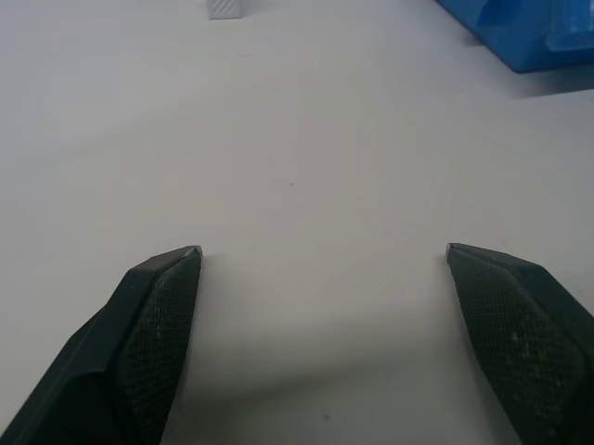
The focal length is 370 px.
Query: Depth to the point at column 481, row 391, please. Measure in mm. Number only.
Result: 87
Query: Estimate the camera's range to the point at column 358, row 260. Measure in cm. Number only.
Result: 10.8
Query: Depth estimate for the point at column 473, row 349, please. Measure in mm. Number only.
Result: 86
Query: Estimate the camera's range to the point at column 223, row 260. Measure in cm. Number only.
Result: 10.9
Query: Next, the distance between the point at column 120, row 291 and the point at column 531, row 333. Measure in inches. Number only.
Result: 3.0
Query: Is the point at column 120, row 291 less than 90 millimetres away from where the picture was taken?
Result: yes
